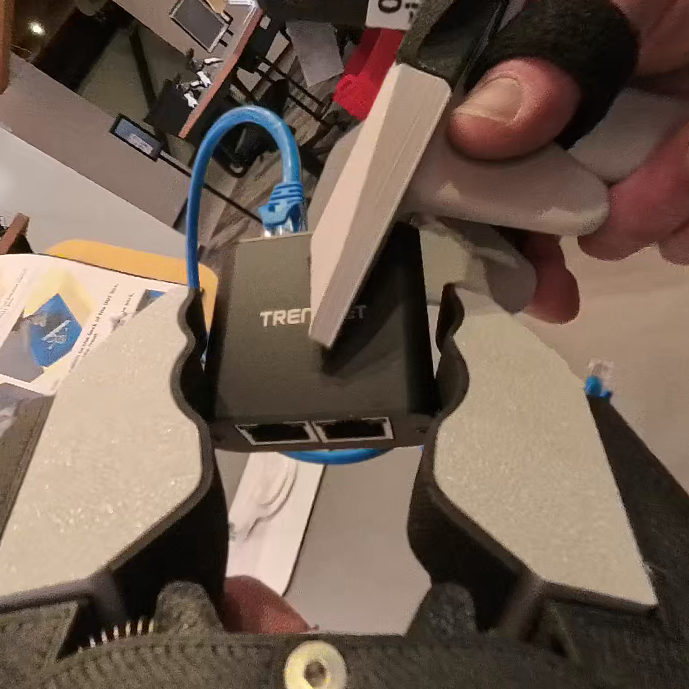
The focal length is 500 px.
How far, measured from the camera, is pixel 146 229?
477.4cm

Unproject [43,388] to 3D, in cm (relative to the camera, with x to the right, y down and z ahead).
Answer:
(-29.6, 4.1, 47.3)

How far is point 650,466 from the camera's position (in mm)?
79

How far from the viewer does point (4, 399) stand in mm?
473

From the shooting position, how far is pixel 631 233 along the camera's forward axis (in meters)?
0.144

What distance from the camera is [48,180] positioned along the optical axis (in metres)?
4.316

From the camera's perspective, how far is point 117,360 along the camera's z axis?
9.5cm

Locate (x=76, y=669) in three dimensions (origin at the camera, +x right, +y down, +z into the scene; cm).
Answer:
(-2.7, 3.2, 4.9)

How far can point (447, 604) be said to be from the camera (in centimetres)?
6.0

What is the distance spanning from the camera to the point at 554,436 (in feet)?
0.273

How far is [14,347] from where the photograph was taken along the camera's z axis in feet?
1.627

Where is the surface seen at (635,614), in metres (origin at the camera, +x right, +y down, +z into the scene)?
(0.033, 0.031, 0.061)
